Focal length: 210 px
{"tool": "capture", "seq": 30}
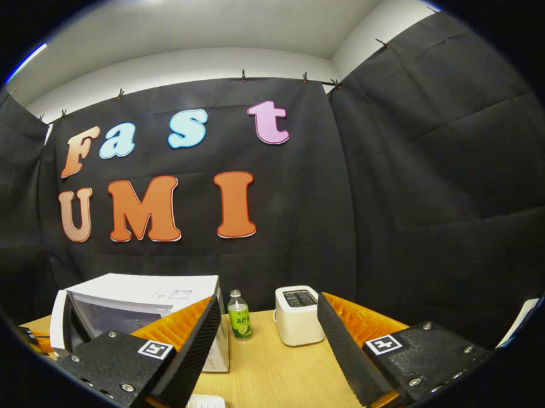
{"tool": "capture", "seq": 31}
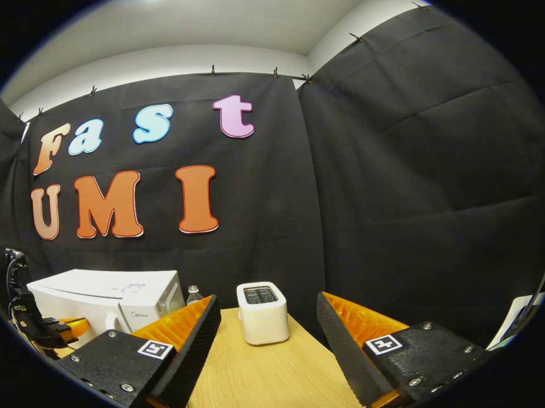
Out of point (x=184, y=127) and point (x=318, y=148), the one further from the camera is point (x=318, y=148).
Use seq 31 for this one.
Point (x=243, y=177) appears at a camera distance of 33.6 inches.
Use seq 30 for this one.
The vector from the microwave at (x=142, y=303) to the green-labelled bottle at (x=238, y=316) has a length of 11.2 inches.
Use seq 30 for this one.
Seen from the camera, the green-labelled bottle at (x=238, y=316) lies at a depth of 19.4 inches.
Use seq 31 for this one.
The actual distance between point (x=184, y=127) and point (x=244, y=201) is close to 18.4 inches.
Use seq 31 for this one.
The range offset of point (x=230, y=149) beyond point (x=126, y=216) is 7.7 inches.
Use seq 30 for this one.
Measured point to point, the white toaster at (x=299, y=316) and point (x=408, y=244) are 20.4 inches apart.
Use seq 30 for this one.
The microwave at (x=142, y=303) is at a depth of 12.2 inches.
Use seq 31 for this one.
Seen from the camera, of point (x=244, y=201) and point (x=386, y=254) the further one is point (x=244, y=201).
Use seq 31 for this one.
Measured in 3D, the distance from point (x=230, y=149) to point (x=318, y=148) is 17.2 inches.
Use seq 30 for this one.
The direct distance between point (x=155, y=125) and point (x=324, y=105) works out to 35.7 inches.
